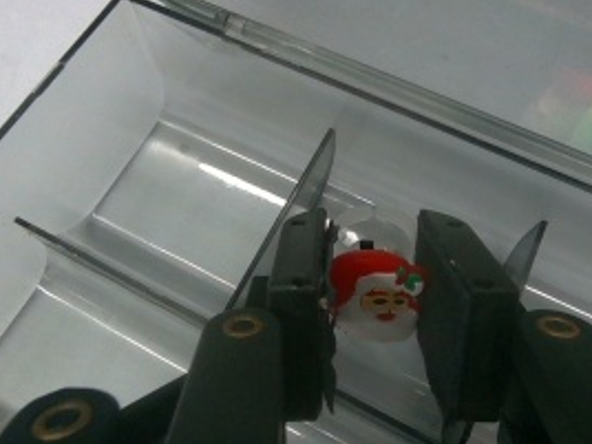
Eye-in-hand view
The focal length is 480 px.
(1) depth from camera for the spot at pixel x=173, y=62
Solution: 14.6 cm.
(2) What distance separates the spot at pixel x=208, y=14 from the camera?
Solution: 12.3 cm.
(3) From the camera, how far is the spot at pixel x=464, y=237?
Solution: 8.7 cm.
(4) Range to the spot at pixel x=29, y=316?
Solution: 14.0 cm.
